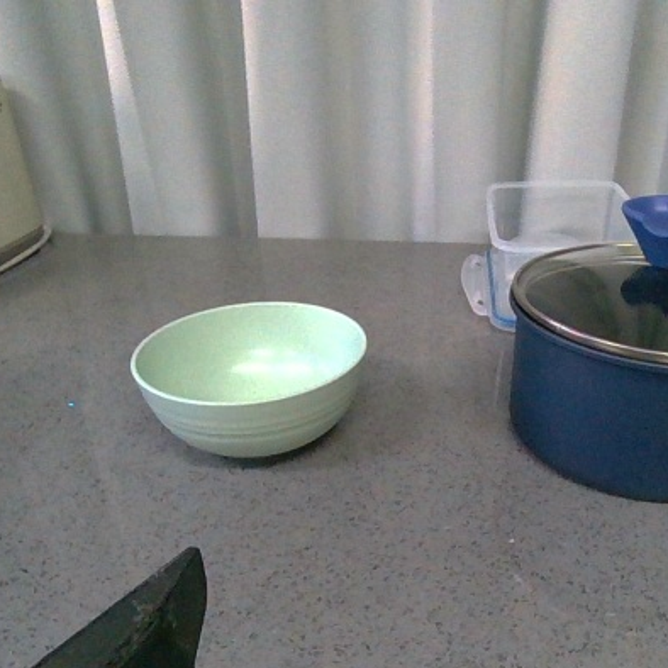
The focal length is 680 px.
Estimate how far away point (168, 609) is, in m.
0.085
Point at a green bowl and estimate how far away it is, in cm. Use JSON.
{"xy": [250, 380], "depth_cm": 45.0}
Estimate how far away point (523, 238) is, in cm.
73.7
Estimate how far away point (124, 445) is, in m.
0.406
